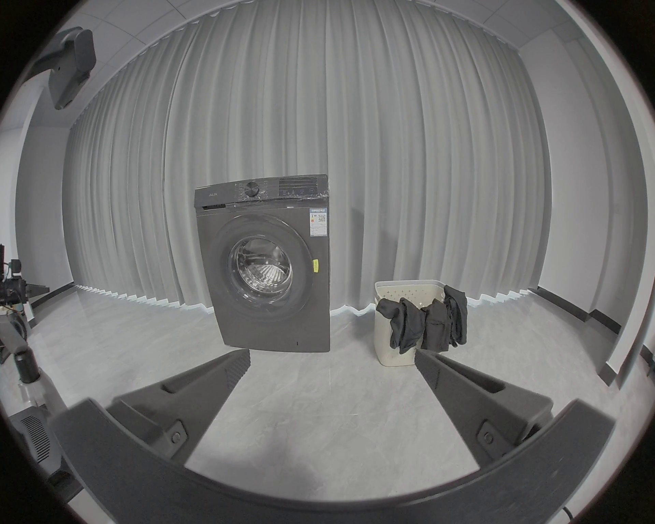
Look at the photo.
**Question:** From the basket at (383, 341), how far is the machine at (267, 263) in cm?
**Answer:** Somewhere around 64.7 centimeters.

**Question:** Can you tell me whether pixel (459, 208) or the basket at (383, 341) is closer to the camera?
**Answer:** The basket at (383, 341) is closer to the camera.

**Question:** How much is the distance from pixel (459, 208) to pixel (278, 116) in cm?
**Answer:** Looks like 140.2 centimeters.

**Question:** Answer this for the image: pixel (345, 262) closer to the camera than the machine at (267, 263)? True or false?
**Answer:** False.

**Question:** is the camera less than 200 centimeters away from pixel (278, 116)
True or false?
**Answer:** True.

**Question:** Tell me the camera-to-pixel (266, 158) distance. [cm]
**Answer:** I'd say 100.0 centimeters.

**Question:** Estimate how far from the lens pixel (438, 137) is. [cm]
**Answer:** It's about 92.0 centimeters away.

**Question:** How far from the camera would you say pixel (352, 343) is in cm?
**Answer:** 93.7 centimeters.

